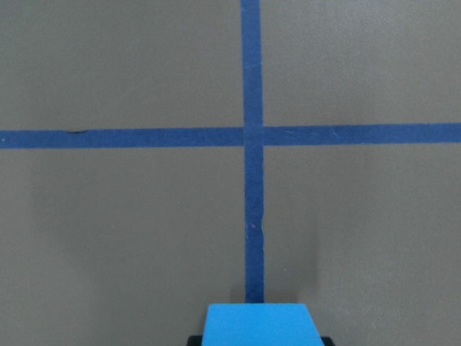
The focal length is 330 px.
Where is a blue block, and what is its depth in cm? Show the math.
Position in the image: (234, 324)
Endpoints: (205, 324), (314, 324)
Size in pixels = 314 - 205 = 109 px
Real size ≈ 4.6 cm
Distance from the camera = focal length × real size / size in pixels = 330 × 4.6 / 109 = 13.9 cm
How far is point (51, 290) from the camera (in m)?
0.184
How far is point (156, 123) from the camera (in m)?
0.177
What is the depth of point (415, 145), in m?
0.169
